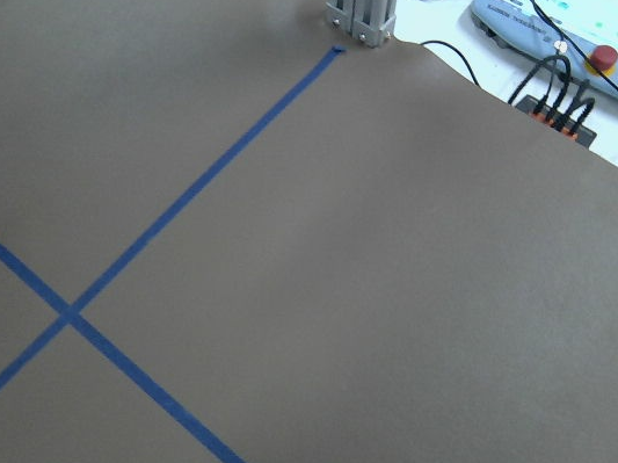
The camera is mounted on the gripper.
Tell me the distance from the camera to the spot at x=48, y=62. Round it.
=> The spot at x=48, y=62 has a depth from the camera of 0.54m.
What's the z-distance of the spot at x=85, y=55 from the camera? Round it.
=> The camera is separated from the spot at x=85, y=55 by 0.54m.
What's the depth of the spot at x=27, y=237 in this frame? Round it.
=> The z-distance from the camera to the spot at x=27, y=237 is 0.45m.
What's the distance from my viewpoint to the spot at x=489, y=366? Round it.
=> The camera sees the spot at x=489, y=366 at a depth of 0.40m.
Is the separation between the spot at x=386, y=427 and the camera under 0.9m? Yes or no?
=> yes
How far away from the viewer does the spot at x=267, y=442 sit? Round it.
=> The photo places the spot at x=267, y=442 at a depth of 0.38m.
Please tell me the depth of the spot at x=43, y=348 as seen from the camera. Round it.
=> The estimated depth of the spot at x=43, y=348 from the camera is 0.41m.
